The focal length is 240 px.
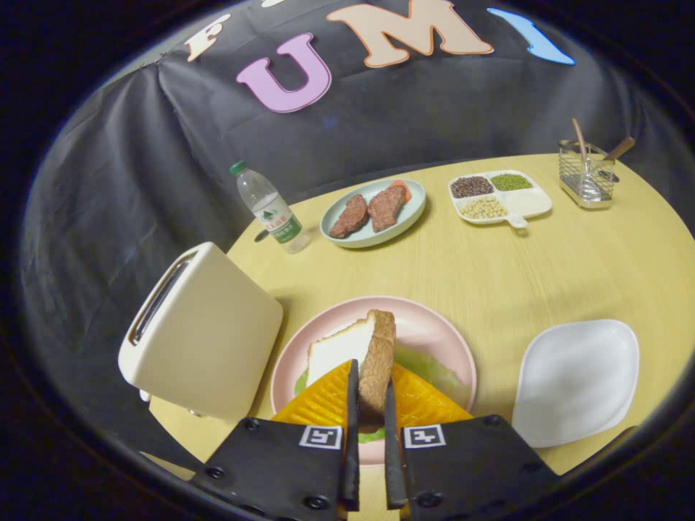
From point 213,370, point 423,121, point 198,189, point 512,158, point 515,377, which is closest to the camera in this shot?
point 515,377

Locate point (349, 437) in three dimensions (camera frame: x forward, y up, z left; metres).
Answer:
(0.064, -0.074, 0.002)

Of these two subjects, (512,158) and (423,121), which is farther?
(423,121)

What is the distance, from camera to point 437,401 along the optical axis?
3.33 inches

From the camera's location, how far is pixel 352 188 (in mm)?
601

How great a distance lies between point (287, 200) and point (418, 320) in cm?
71.0

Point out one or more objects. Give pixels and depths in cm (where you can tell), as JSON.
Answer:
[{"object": "wire caddy", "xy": [587, 174]}, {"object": "crust", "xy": [379, 361], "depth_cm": 11.5}, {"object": "round wooden table", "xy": [556, 268], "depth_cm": 20.7}, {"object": "water bottle", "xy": [268, 210]}, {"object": "cream toaster", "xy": [200, 336], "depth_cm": 21.3}, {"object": "white tray", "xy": [574, 379]}]

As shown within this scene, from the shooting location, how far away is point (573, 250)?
0.204m

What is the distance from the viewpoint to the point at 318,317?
28.1 cm

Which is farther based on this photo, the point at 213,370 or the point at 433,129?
the point at 433,129

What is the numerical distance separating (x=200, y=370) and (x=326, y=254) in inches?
11.86

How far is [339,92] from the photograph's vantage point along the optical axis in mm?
481

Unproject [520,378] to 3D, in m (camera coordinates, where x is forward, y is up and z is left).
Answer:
(0.146, -0.122, -0.153)

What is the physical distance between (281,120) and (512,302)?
2.504 feet

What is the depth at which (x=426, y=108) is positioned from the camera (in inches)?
17.99

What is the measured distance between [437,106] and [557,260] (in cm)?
50.3

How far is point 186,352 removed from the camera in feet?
0.625

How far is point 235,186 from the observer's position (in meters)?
0.783
